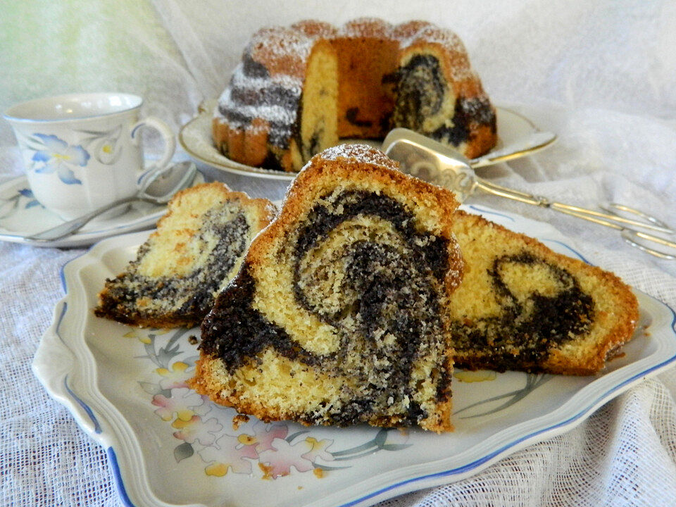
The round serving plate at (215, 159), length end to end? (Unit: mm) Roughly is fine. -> The overall length of the round serving plate at (215, 159) works out to 291 mm.
